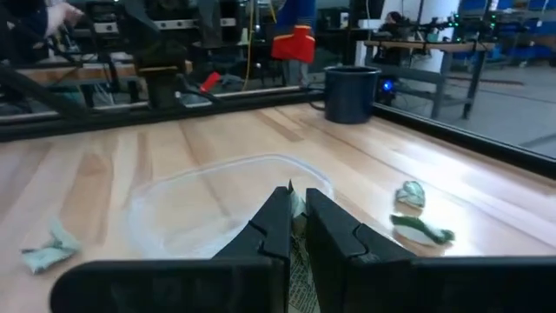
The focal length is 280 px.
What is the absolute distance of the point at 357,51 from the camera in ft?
12.489

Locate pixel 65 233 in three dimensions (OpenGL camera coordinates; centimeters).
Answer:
(-15.9, -5.9, -21.0)

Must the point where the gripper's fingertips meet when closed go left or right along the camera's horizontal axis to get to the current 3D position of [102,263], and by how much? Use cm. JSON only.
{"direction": "left", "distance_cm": 3.2}

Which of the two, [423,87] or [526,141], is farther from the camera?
[423,87]

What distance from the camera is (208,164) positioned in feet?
1.174

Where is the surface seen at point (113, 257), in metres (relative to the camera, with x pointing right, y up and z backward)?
(-0.123, -0.077, -0.212)

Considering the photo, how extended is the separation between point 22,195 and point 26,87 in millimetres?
226

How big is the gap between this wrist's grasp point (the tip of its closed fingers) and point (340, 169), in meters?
0.245

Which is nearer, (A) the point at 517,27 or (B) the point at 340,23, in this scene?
(B) the point at 340,23

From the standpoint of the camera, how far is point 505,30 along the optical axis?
4521 millimetres

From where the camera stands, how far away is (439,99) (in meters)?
2.930

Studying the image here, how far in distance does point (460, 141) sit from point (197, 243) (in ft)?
1.259

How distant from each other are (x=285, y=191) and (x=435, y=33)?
13.029ft

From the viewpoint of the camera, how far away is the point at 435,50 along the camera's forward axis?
3074 millimetres

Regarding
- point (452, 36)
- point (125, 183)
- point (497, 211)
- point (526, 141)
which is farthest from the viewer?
point (452, 36)

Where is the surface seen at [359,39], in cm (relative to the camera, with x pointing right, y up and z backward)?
(105.7, 147.6, -358.8)

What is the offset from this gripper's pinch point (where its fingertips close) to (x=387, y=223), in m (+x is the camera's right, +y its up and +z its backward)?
(0.087, -0.041, -0.138)

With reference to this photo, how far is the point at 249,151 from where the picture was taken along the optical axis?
394 mm

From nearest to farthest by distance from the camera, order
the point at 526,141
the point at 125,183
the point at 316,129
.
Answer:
the point at 125,183 < the point at 316,129 < the point at 526,141

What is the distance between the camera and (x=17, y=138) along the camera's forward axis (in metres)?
0.442

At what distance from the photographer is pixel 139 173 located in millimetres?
339

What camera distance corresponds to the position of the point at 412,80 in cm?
324.0

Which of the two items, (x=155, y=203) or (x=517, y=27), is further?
(x=517, y=27)

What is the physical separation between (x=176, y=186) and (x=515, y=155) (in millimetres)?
409

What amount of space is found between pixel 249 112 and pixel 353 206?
1.159 ft

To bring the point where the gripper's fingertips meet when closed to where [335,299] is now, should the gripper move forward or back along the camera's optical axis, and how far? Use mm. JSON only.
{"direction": "back", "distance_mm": 41}

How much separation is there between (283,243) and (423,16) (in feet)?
14.268
